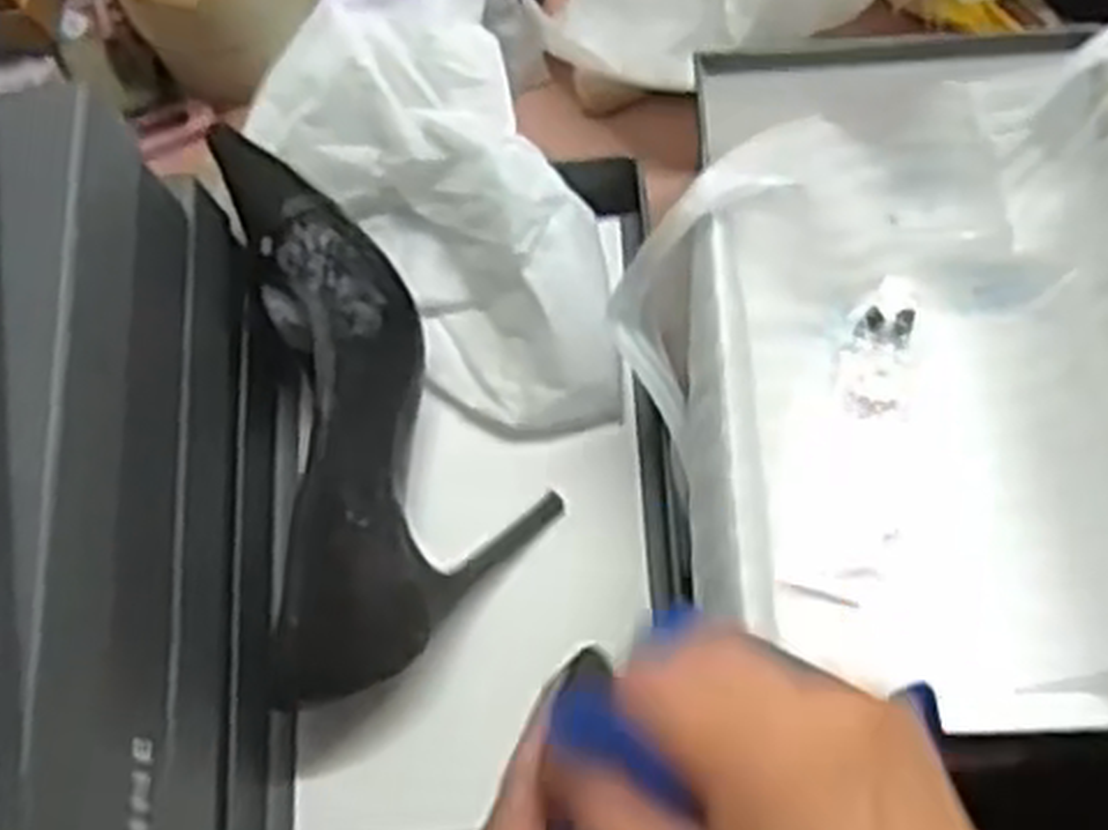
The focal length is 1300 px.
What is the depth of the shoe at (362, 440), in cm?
54.8
